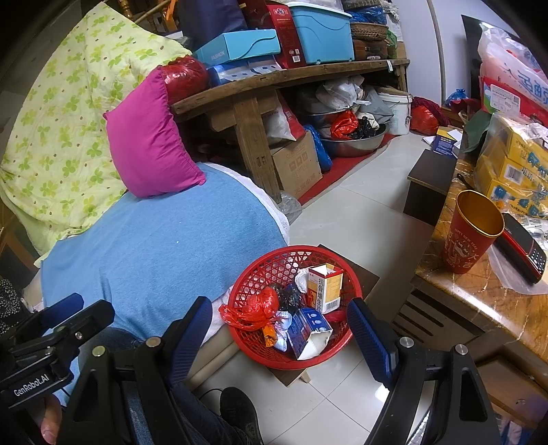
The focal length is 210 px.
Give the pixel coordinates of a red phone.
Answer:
(522, 248)

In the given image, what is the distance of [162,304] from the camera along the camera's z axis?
355 mm

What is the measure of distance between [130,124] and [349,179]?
1096 mm

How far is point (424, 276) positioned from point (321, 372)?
19.25 inches

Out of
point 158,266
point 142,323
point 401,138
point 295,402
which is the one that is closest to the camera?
point 142,323

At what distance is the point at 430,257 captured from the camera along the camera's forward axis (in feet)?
0.737

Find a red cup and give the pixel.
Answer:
(473, 233)

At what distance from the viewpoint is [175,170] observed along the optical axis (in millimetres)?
514

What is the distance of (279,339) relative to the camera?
378 mm

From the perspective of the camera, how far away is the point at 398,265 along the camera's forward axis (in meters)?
0.696

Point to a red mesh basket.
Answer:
(263,270)

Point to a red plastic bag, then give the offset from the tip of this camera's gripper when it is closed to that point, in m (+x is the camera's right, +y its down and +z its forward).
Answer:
(258, 306), offset (-0.036, 0.085, 0.250)

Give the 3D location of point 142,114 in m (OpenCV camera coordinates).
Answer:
(-0.350, -0.331, 0.390)

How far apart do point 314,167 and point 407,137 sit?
1015 millimetres

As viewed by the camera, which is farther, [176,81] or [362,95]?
[362,95]

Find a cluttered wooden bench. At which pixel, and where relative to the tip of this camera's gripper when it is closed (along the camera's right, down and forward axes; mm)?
[291, 78], offset (50, -650, 486)

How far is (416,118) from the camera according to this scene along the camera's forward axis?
124.5cm

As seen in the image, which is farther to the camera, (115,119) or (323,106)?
(323,106)

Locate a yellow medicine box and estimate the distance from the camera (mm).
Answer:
[323, 289], 361 mm

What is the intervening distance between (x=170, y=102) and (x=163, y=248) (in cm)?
42.0

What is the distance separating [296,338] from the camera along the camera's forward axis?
0.354 meters

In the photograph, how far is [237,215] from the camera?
46.3 centimetres

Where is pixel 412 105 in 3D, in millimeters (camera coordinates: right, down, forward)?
(1140, -1156, 1225)
